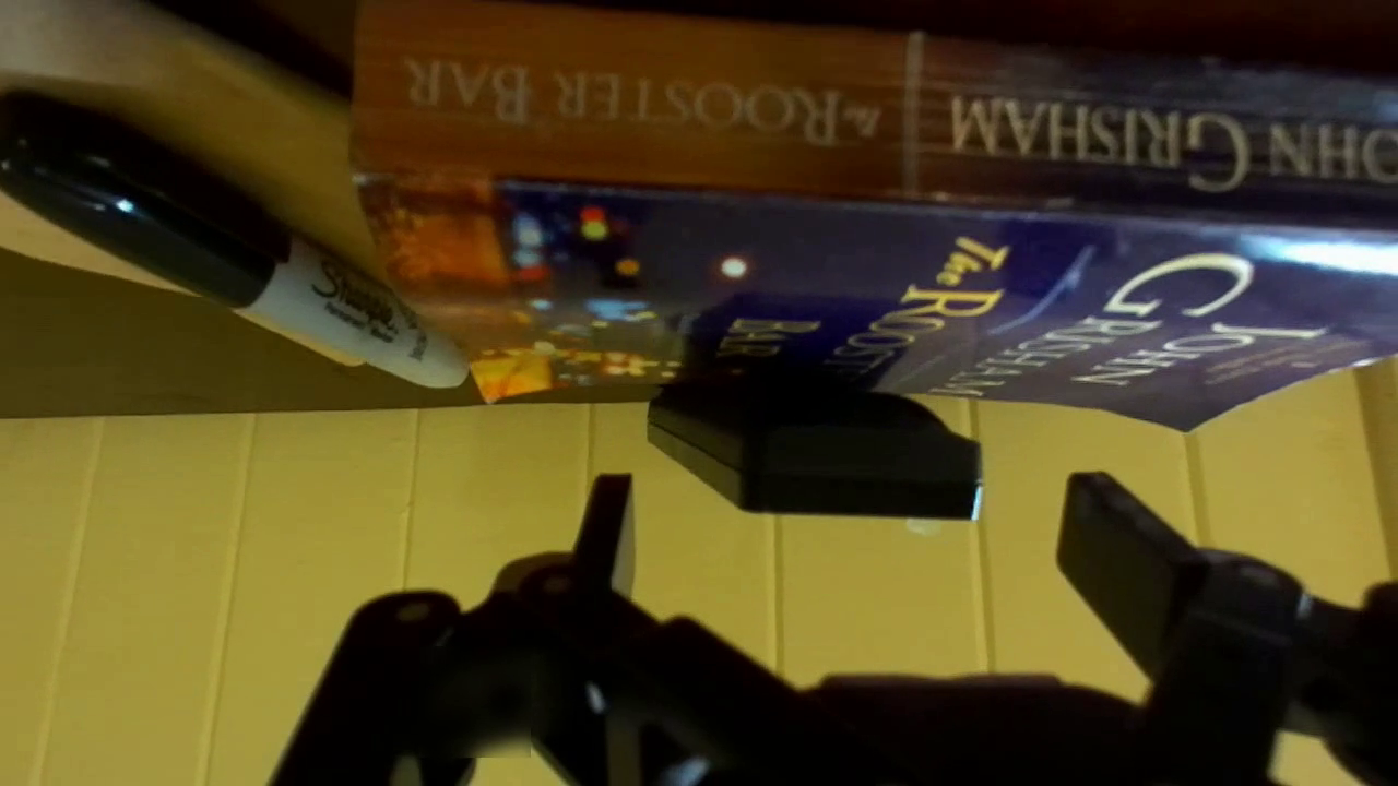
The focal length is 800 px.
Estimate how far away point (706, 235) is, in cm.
11.5
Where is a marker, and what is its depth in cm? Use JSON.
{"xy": [90, 173], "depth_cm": 13.0}
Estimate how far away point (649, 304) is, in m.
0.13
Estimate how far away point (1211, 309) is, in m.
0.14
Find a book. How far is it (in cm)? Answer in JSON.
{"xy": [983, 222], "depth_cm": 11.3}
